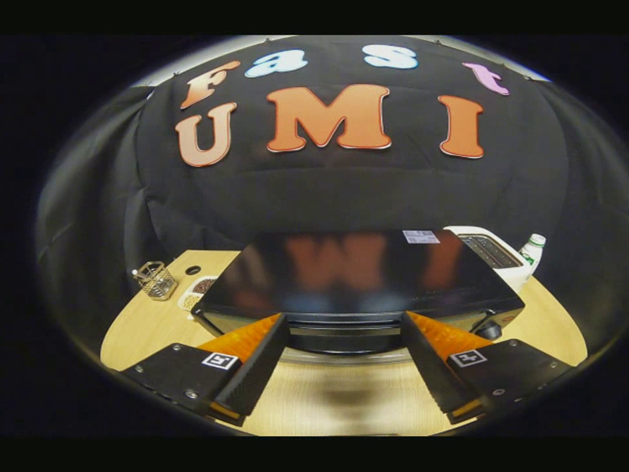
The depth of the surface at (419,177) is 485 mm.
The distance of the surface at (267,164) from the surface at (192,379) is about 634 mm.
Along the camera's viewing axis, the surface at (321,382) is 173 mm out.
